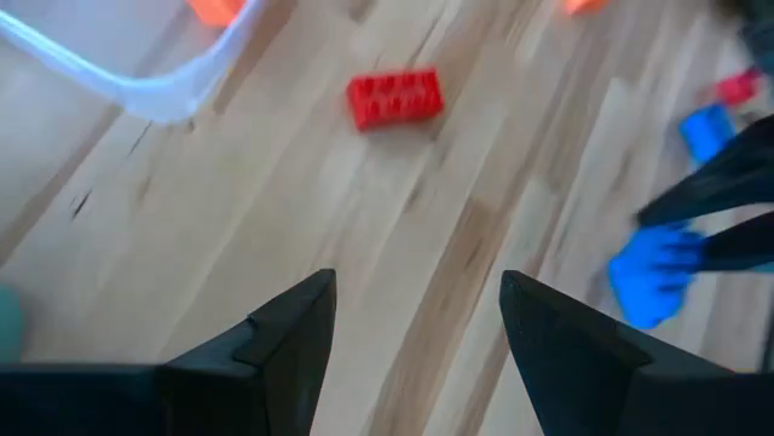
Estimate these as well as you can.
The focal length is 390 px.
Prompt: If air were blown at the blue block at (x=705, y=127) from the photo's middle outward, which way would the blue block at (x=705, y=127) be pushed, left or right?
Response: Right

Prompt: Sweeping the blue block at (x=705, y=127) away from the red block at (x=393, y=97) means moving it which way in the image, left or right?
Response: Right

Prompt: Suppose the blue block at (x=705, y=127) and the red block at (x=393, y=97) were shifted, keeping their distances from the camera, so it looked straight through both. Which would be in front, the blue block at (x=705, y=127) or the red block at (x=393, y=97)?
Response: The red block

